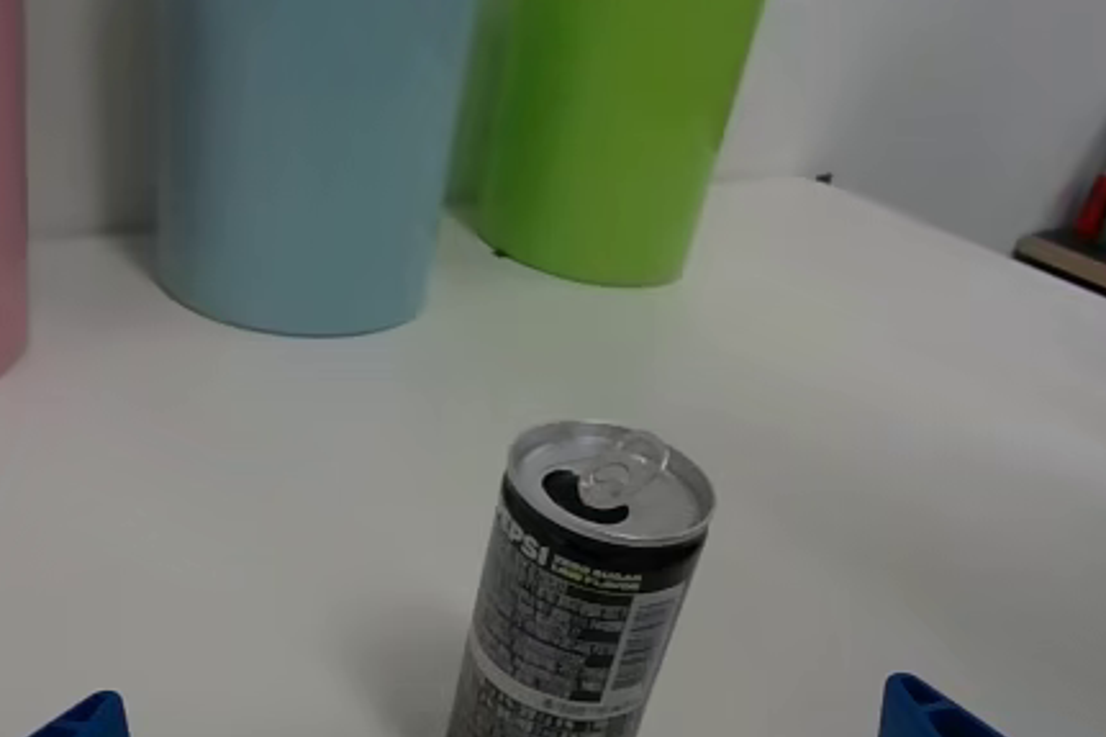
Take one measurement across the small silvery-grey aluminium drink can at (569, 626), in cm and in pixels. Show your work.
Real size ≈ 4.9 cm
Edge pixels: (477, 601), (663, 652)
Size in the image = √((663 - 477)² + (652 - 601)²) = 193 px
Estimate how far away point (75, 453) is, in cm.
39.3
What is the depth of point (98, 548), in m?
0.347
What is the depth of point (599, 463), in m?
0.258
